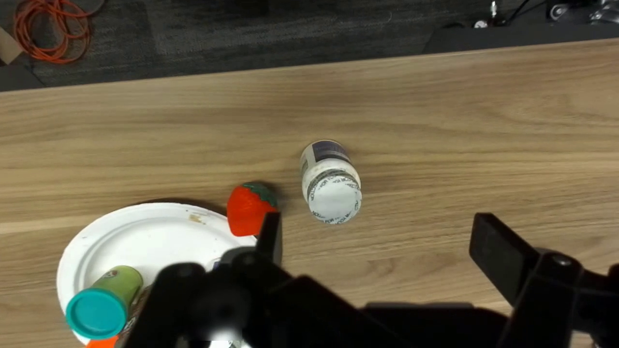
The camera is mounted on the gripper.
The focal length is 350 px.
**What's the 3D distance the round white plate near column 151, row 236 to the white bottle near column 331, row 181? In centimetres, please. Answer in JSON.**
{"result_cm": 20.5}

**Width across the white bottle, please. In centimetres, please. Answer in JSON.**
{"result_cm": 4.5}

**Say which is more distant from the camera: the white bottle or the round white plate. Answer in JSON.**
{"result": "round white plate"}

